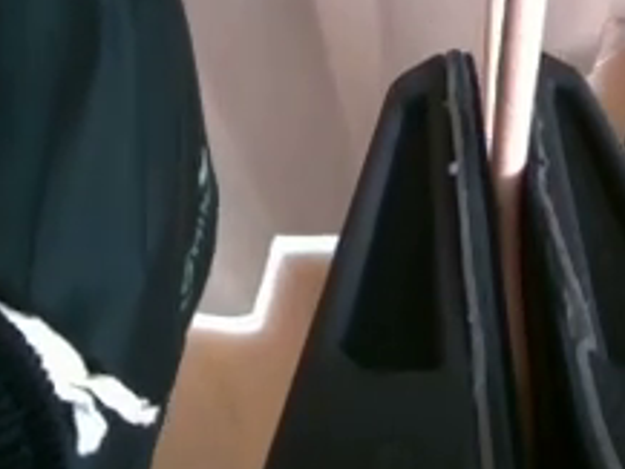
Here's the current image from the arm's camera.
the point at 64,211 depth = 0.349 meters
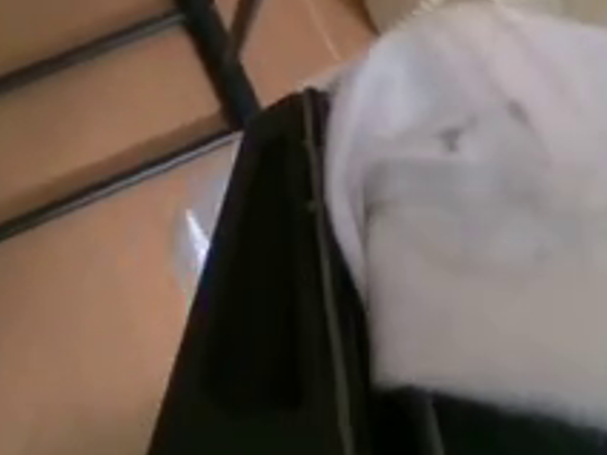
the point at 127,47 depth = 1.097 meters
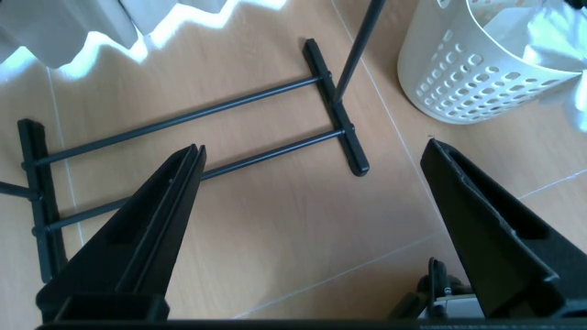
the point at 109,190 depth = 0.711 meters
